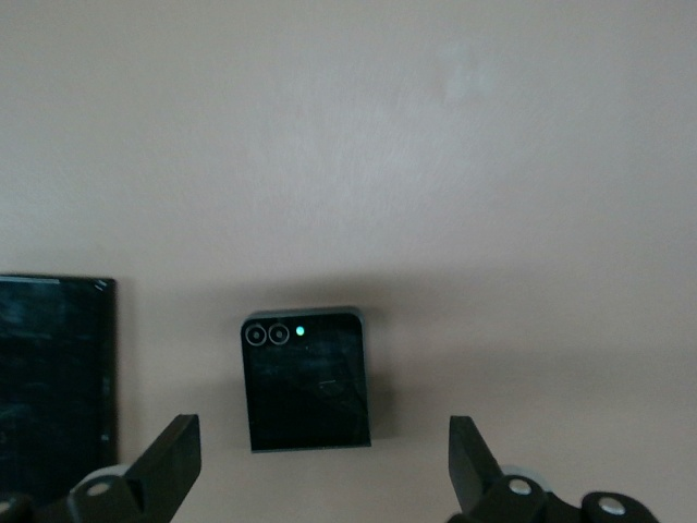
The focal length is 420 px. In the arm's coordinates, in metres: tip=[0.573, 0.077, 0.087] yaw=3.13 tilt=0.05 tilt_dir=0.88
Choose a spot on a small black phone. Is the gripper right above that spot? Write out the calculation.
Small black phone: at (307, 379)
Spot straight below the gripper: (337, 361)
Offset right in the image ~ -0.017 m
Offset up in the image ~ -0.010 m
Image right, in the arm's axes = (cos(yaw), sin(yaw)) = (cos(3.13), sin(3.13)) = (-1.000, 0.012)
Image up, in the arm's axes = (-sin(yaw), cos(yaw)) = (-0.012, -1.000)
Move = offset right * image right + offset up * image up = -0.017 * (-1.000, 0.012) + (-0.010) * (-0.012, -1.000) = (0.017, 0.010) m
Target = tip + move = (0.573, 0.077) + (0.017, 0.010) = (0.590, 0.087) m
Length of the move = sqrt(0.017**2 + 0.010**2) = 0.01972 m
Lined up (within 0.02 m)? 0.01972 < 0.02, so yes
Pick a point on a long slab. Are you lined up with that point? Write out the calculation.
Long slab: at (54, 365)
Spot straight below the gripper: (337, 361)
Offset right in the image ~ -0.170 m
Offset up in the image ~ -0.005 m
Image right, in the arm's axes = (cos(yaw), sin(yaw)) = (cos(3.13), sin(3.13)) = (-1.000, 0.012)
Image up, in the arm's axes = (-sin(yaw), cos(yaw)) = (-0.012, -1.000)
Move = offset right * image right + offset up * image up = -0.170 * (-1.000, 0.012) + (-0.005) * (-0.012, -1.000) = (0.170, 0.003) m
Target = tip + move = (0.573, 0.077) + (0.170, 0.003) = (0.743, 0.080) m
Length of the move = sqrt(0.170**2 + 0.003**2) = 0.170 m
Lined up (within 0.02 m)? 0.170 >= 0.02, so no
